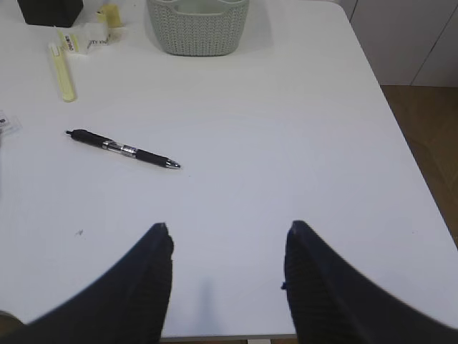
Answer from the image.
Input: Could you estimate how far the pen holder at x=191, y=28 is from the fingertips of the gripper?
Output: 438 mm.
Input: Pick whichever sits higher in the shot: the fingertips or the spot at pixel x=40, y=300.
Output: The fingertips.
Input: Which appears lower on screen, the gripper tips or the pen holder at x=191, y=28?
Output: The gripper tips.
